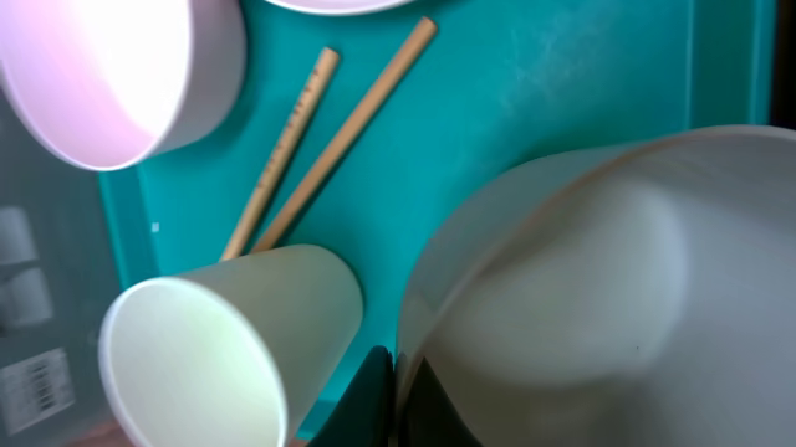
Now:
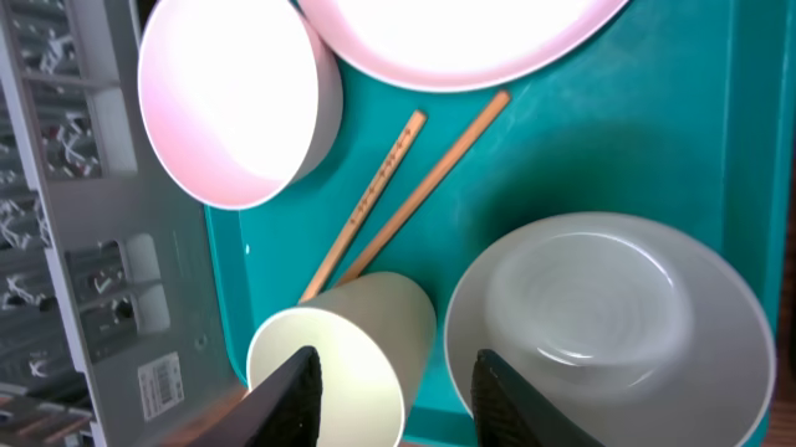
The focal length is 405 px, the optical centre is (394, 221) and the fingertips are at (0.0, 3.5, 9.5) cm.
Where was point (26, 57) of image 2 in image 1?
out of view
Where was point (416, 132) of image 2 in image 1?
[327, 73]
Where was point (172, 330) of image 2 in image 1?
[55, 323]
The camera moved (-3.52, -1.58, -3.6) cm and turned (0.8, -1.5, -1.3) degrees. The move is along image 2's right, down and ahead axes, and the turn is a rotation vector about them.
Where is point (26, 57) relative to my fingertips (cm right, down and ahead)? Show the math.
Match in image 1: out of view, so can't triangulate
Estimated depth ≈ 19.2 cm
Right of the camera ≈ -17.6 cm
Down from the camera ≈ -7.9 cm
From the fingertips = (right, down, depth) - fingertips = (-17.6, -7.9, 19.2) - (0.0, 3.5, 9.5) = (-17.6, -11.4, 9.7) cm
Between the fingers? no
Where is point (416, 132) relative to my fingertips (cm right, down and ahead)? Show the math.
Match in image 1: (327, 73)
Lens distortion: small
With the camera's turn undone = (327, 73) rotated by (-0.8, 1.5, 1.3) degrees = (341, 79)
Parallax in x = 341 - 416 = -75 px
Pixels from centre = 341 - 394 = -53 px
Depth = (focal length · move right - pixels from centre · move ahead) / parallax = (405 · (-3.52) - (-53) · (-3.6)) / (-75) = (-1425.6 - 190.8) / (-75) = -1616.4 / (-75) = 21.6 cm
Right of the camera = (x - centre x) · depth / focal length = (416 - 394) · 21.6 / 405 = 1.2 cm
Down from the camera = (y - centre y) · depth / focal length = (132 - 221) · 21.6 / 405 = -4.7 cm
From the fingertips = (right, down, depth) - fingertips = (1.2, -4.7, 21.6) - (0.0, 3.5, 9.5) = (1.2, -8.2, 12.1) cm
Between the fingers? no
